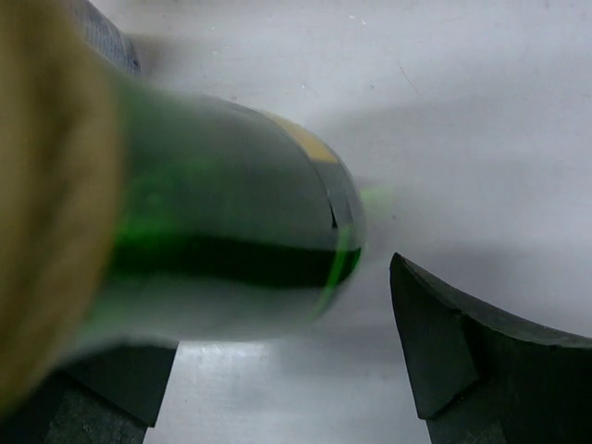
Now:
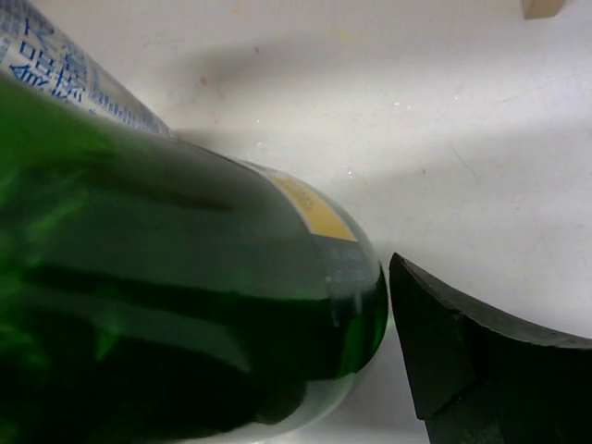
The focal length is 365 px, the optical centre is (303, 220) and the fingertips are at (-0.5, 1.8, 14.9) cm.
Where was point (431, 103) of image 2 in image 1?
[383, 18]
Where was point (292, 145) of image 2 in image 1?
[248, 56]
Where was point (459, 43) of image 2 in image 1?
out of view
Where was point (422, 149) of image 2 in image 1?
[371, 65]
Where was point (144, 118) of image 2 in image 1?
[94, 18]
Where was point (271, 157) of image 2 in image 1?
[227, 67]
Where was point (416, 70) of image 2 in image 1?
out of view
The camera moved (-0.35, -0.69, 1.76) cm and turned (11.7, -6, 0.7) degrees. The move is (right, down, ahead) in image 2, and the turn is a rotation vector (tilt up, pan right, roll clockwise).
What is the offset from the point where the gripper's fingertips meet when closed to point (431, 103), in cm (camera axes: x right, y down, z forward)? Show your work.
In image 1: (383, 18)
Lens distortion: small
Corrected for the turn = (383, 18) rotated by (-11.7, 6, -0.7) degrees = (414, 102)
Disparity in x = 414 - 431 = -17 px
Pixels from centre = 414 - 303 = 111 px
Depth = (focal length * move right - pixels from centre * move ahead) / disparity = (365 * (-0.35) - 111 * 1.76) / (-17) = (-127.75 - 195.36) / (-17) = -323.11 / (-17) = 19.0 cm
Right of the camera = (x - centre x) * depth / focal length = (431 - 303) * 19.0 / 365 = 6.7 cm
Down from the camera = (y - centre y) * depth / focal length = (103 - 220) * 19.0 / 365 = -6.1 cm
From the fingertips = (right, down, depth) - fingertips = (6.7, -6.1, 19.0) - (-0.5, 1.8, 14.9) = (7.2, -7.9, 4.1) cm
Between the fingers? no
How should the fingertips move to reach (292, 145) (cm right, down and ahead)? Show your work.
In image 1: (248, 56)
Lens distortion: small
Corrected for the turn = (248, 56) rotated by (-11.7, 6, -0.7) degrees = (288, 141)
Disparity in x = 288 - 292 = -4 px, too small to triangulate
Depth ~ 19.0 cm
Right of the camera = (x - centre x) * depth / focal length = (292 - 303) * 19.0 / 365 = -0.6 cm
Down from the camera = (y - centre y) * depth / focal length = (145 - 220) * 19.0 / 365 = -3.9 cm
From the fingertips = (right, down, depth) - fingertips = (-0.6, -3.9, 19.0) - (-0.5, 1.8, 14.9) = (-0.1, -5.7, 4.1) cm
Between the fingers? no
